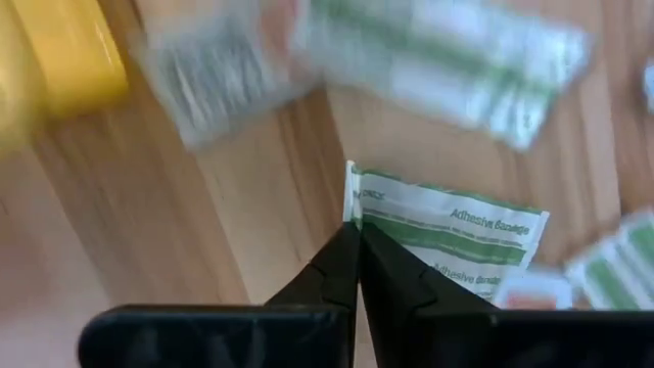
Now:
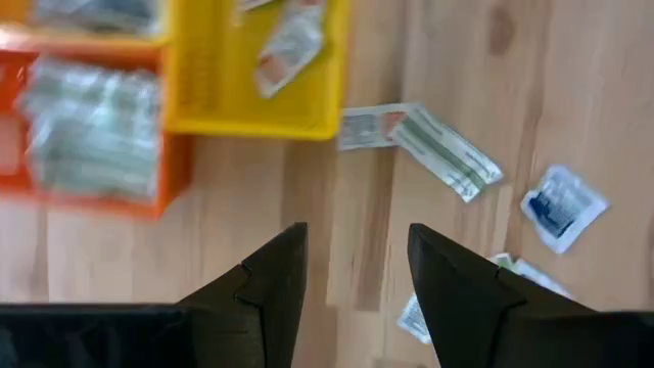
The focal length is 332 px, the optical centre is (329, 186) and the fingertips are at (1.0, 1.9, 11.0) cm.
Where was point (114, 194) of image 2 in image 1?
out of view
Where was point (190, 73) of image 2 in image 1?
out of view
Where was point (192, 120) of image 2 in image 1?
out of view
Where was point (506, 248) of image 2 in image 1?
[622, 200]
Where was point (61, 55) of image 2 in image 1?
out of view
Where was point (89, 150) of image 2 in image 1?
out of view
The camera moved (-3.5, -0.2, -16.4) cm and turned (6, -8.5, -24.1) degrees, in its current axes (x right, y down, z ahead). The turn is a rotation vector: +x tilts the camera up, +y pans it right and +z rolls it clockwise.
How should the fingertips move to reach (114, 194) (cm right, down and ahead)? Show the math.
Match in image 1: out of view, so can't triangulate
Depth ≈ 24.3 cm
Right of the camera ≈ -15.9 cm
Down from the camera ≈ 0.6 cm
From the fingertips = (right, down, depth) - fingertips = (-15.9, 0.6, 24.3) - (1.0, 1.9, 11.0) = (-16.9, -1.3, 13.3) cm
If I closed now, would that point be between the fingertips? no
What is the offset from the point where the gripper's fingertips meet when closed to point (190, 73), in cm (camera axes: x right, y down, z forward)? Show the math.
Match in image 1: out of view, so can't triangulate
Depth ≈ 22.4 cm
Right of the camera = (x - centre x) * depth / focal length = (190 - 329) * 22.4 / 332 = -9.4 cm
Down from the camera = (y - centre y) * depth / focal length = (73 - 186) * 22.4 / 332 = -7.6 cm
From the fingertips = (right, down, depth) - fingertips = (-9.4, -7.6, 22.4) - (1.0, 1.9, 11.0) = (-10.4, -9.5, 11.4) cm
If I closed now, would that point be between the fingertips? no
